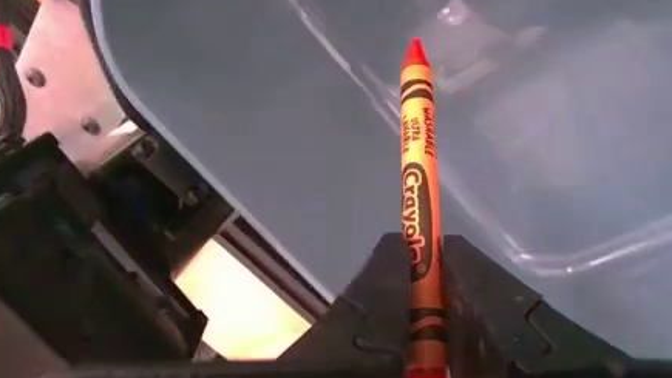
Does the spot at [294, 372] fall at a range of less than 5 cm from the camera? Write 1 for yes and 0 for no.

1

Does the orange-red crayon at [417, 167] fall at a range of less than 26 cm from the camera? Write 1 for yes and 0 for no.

1

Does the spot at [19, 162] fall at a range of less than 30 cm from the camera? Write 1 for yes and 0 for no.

1

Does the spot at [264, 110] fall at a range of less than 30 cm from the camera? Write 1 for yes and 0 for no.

1

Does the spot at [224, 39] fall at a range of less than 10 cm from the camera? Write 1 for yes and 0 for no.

0

